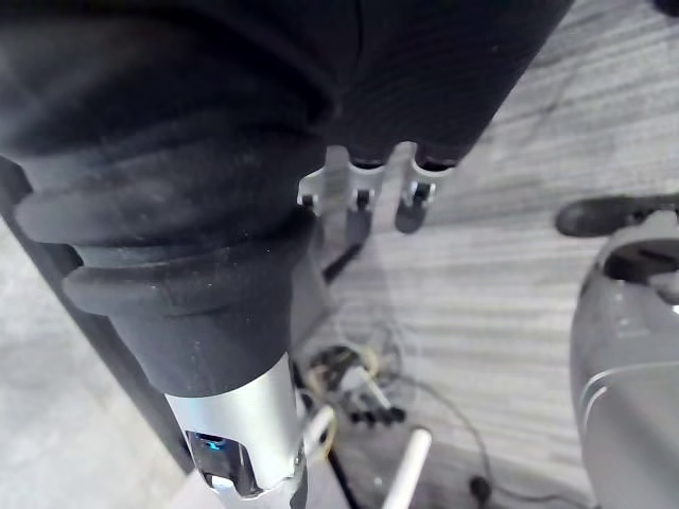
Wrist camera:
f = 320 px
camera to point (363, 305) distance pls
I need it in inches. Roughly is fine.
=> It's roughly 35 in from the lens.
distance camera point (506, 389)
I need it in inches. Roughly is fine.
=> The camera is 31 in from point (506, 389).
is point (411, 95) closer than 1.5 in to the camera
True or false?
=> false
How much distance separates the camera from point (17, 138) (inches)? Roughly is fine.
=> About 2 in.
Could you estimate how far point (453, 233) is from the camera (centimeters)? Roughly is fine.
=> Roughly 67 cm from the viewpoint.
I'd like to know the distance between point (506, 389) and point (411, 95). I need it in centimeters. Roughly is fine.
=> Just about 90 cm.
